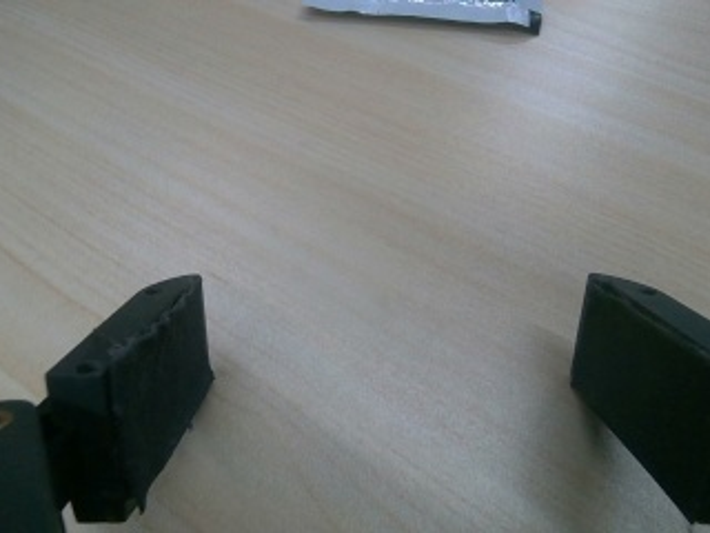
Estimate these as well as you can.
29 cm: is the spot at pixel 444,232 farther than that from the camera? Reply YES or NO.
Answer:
NO
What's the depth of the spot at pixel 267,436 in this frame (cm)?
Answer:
Approximately 9.6 cm.
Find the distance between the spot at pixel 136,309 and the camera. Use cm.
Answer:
That's 7.3 cm.
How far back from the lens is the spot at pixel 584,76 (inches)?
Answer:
Roughly 6.1 in.
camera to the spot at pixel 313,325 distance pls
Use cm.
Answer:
About 10.9 cm from the camera.
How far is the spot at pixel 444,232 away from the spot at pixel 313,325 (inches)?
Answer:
It comes to 1.6 in.
